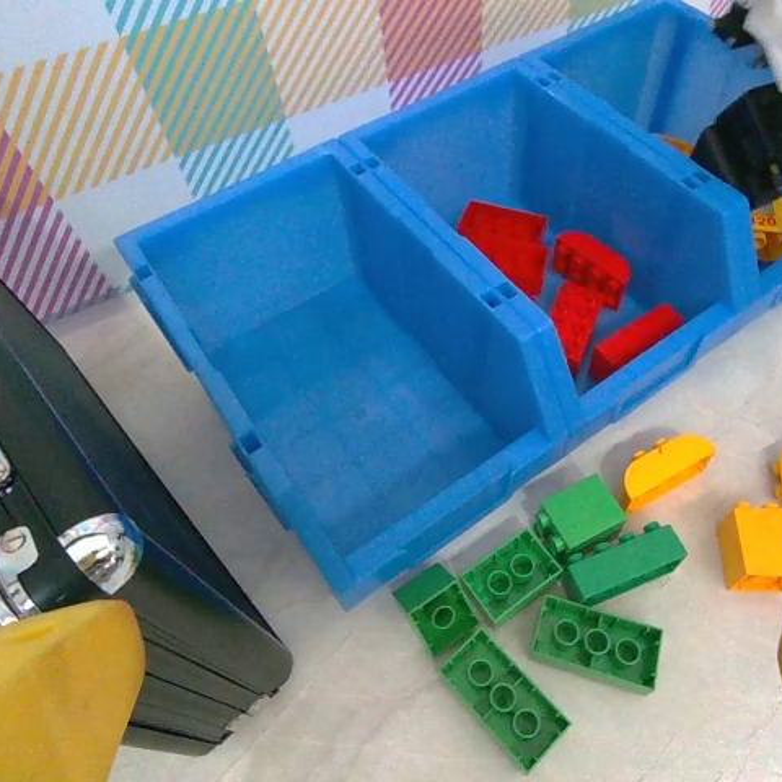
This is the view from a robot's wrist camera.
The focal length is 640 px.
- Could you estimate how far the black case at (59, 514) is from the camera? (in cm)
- 17.0cm.
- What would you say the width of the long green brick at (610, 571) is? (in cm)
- 2.4cm.
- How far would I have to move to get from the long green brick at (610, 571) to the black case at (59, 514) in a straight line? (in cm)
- 26.3cm.
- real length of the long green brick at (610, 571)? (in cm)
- 6.7cm.
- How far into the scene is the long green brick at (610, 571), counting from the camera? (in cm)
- 34.1cm.
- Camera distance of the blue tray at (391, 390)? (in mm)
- 441mm.
